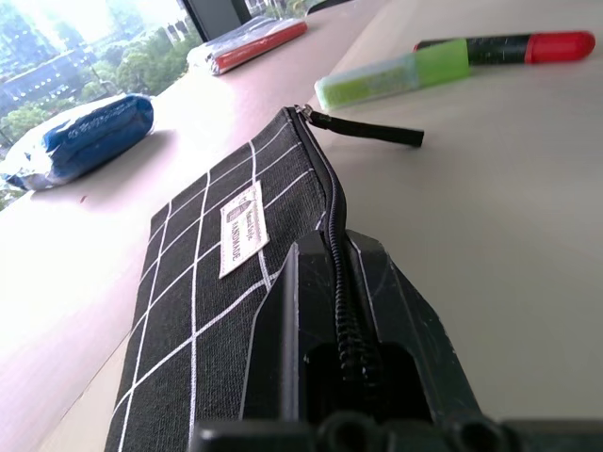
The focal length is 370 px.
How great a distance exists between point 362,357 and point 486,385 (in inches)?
2.46

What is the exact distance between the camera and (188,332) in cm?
13.4

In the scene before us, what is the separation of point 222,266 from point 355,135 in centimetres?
11.3

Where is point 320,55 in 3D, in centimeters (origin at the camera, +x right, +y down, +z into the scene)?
(2.7, -20.1, 44.1)

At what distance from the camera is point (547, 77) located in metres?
0.207

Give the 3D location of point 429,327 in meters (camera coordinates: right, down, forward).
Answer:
(0.023, 0.018, 0.064)

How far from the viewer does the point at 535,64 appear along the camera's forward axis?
22.3 centimetres

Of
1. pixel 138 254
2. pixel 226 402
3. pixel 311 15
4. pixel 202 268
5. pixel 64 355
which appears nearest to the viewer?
pixel 226 402

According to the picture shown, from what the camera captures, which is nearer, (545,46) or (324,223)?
(324,223)

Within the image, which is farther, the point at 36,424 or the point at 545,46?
the point at 545,46

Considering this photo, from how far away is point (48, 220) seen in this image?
14.68 inches

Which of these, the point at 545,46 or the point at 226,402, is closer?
the point at 226,402

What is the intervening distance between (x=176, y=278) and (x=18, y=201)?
1.419ft

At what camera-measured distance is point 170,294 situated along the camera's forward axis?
16.3 centimetres

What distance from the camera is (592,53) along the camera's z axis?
20.8 cm

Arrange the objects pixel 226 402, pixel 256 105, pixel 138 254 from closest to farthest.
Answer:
pixel 226 402
pixel 138 254
pixel 256 105

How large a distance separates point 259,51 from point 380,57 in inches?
11.14

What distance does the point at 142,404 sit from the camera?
0.413 ft

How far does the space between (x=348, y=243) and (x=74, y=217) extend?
346 mm

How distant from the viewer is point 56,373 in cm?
18.4

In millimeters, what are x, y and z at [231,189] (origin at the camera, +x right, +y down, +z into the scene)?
(-34, -18, 193)

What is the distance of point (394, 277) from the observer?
72 millimetres

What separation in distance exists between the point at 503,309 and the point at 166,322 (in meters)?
0.122
